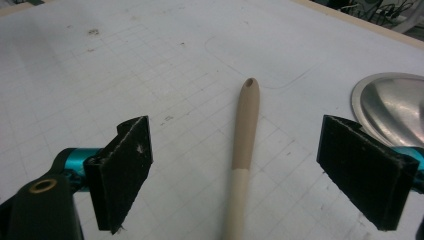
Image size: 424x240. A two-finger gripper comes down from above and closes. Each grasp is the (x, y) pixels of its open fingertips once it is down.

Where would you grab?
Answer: [[222, 132], [265, 140]]

